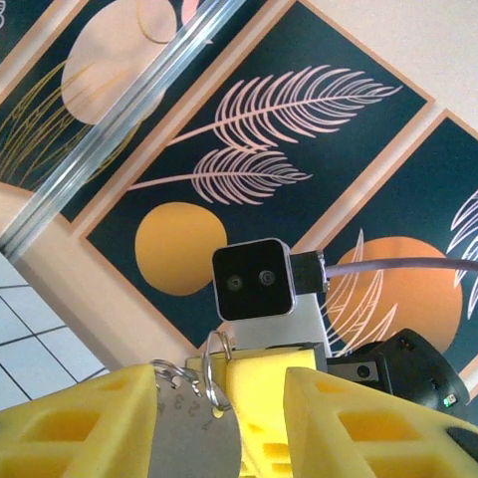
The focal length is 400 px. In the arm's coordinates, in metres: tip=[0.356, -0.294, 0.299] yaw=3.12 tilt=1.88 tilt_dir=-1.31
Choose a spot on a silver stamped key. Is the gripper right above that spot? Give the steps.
Silver stamped key: pixel (196, 429)
Spot straight below the gripper: below the image
Offset right in the image ~ 0.009 m
Offset up in the image ~ 0.017 m
Image right, in the arm's axes = (cos(yaw), sin(yaw)) = (cos(3.12), sin(3.12)) = (-1.000, 0.022)
Image up, in the arm's axes = (-sin(yaw), cos(yaw)) = (-0.022, -1.000)
Move = offset right * image right + offset up * image up = 0.009 * (-1.000, 0.022) + 0.017 * (-0.022, -1.000) = (-0.009, -0.017) m
Target = tip + move = (0.356, -0.294) + (-0.009, -0.017) = (0.347, -0.311) m
Distance to move = sqrt((-0.009)**2 + (-0.017)**2) = 0.019 m
Lined up (within 0.02 m)? 0.019 < 0.02, so yes
